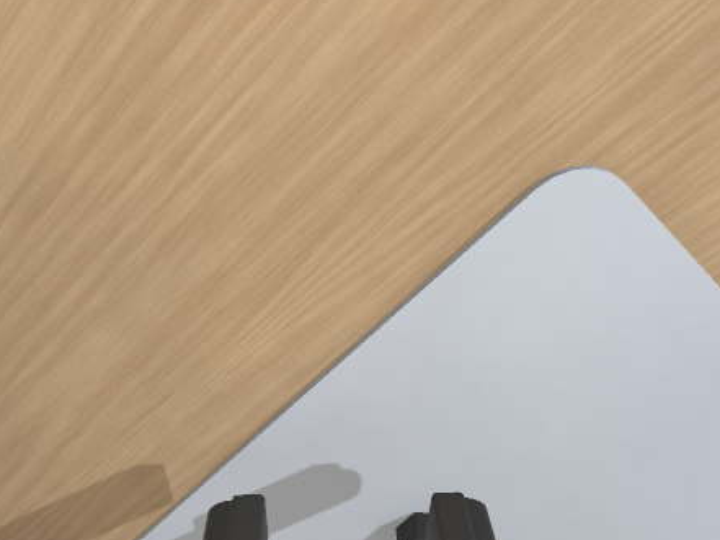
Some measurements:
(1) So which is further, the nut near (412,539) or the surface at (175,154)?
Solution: The nut near (412,539) sits farther back.
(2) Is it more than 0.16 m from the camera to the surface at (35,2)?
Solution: no
